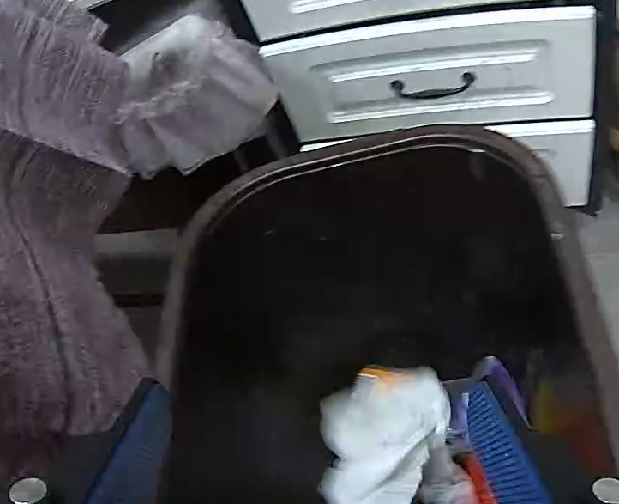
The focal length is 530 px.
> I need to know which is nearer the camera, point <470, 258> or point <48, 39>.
Point <48, 39>.
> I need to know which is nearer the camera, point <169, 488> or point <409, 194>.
Point <169, 488>.
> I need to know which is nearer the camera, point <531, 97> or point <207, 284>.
Point <207, 284>.
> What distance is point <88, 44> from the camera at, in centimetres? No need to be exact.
33 centimeters.
